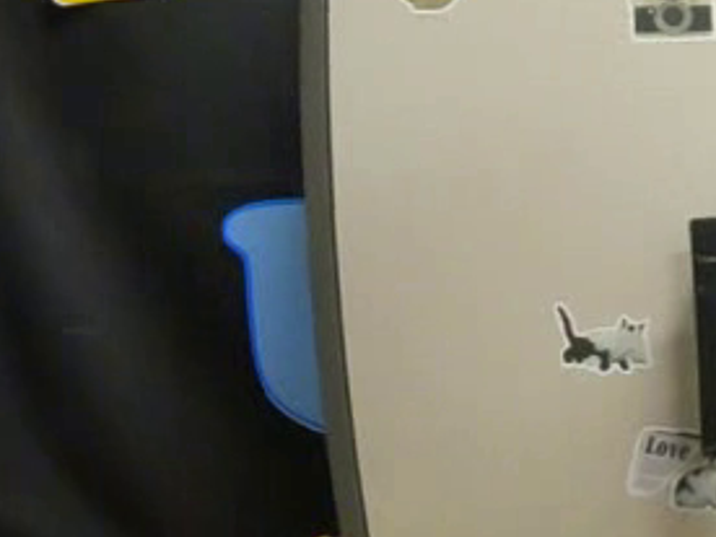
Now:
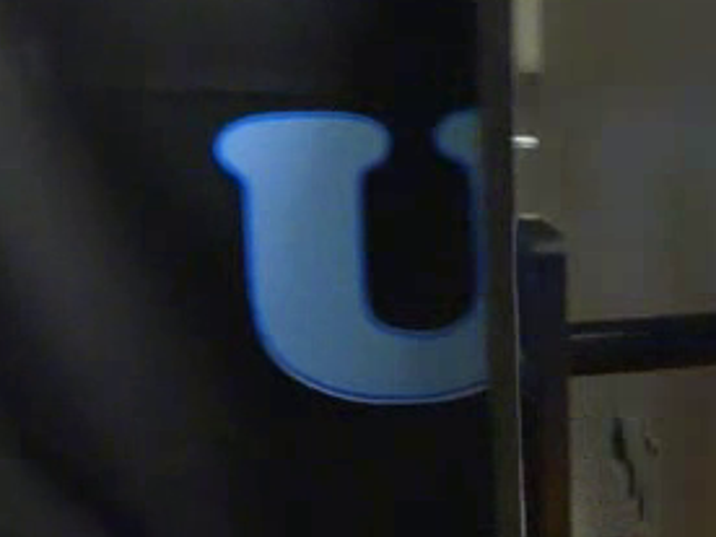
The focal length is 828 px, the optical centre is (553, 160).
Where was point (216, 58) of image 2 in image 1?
[220, 156]
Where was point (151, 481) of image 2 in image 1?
[175, 499]
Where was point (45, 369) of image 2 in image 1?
[90, 405]
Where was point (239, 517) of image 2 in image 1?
[247, 532]
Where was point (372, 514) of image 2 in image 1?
hidden
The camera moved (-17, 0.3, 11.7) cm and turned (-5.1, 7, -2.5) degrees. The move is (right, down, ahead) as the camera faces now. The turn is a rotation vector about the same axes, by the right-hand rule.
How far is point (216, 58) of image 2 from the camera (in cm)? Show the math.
Match in image 1: (220, 156)
Lens distortion: too large to triangulate
Estimated depth ≈ 68.4 cm
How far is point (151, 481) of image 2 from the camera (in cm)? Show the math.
Match in image 1: (175, 499)
Lens distortion: too large to triangulate
Estimated depth ≈ 68.4 cm
